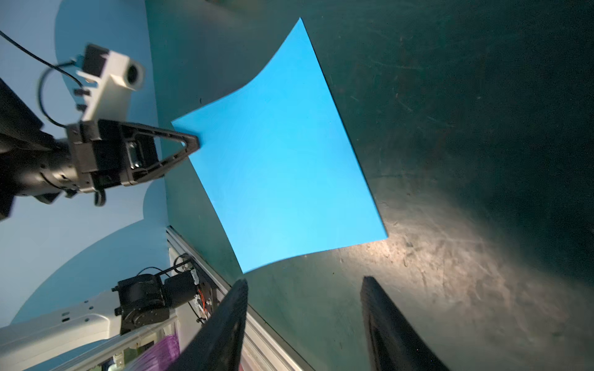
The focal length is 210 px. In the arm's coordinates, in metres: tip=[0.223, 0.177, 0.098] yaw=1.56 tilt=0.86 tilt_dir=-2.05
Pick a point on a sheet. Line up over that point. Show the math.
Sheet: pixel (282, 161)
Going straight down, the gripper lands at: (382, 234)
Gap right in the picture ~ -0.110 m
Gap up in the picture ~ 0.047 m
Picture right, in the arm's axes = (cos(yaw), sin(yaw)) = (cos(1.56), sin(1.56)) = (0.011, 1.000)
Picture up, in the arm's axes = (-sin(yaw), cos(yaw)) = (-1.000, 0.011)
Move = gap right * picture right + gap up * picture up = -0.110 * (0.011, 1.000) + 0.047 * (-1.000, 0.011) = (-0.048, -0.109) m
Target = tip + move = (0.223, 0.177) + (-0.048, -0.109) = (0.175, 0.068) m
Length of the move = sqrt((-0.048)**2 + (-0.109)**2) = 0.119 m
Lined up before moving (within 0.02 m)? 0.119 >= 0.02, so no
